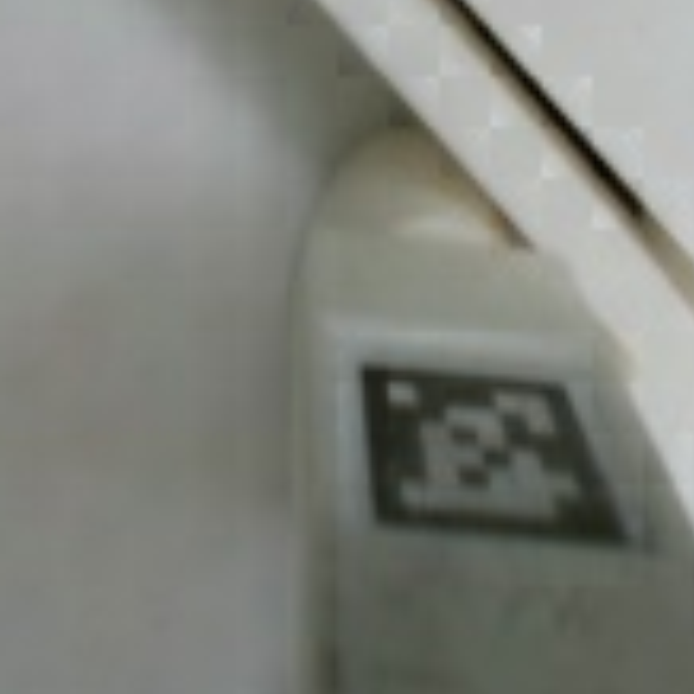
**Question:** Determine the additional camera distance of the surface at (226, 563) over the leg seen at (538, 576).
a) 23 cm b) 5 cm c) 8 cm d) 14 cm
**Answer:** c) 8 cm

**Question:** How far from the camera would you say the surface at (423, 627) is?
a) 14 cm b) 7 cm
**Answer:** b) 7 cm

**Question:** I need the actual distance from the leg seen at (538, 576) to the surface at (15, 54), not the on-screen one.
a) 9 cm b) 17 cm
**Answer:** a) 9 cm

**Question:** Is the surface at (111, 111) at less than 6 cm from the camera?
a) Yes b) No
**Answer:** b) No

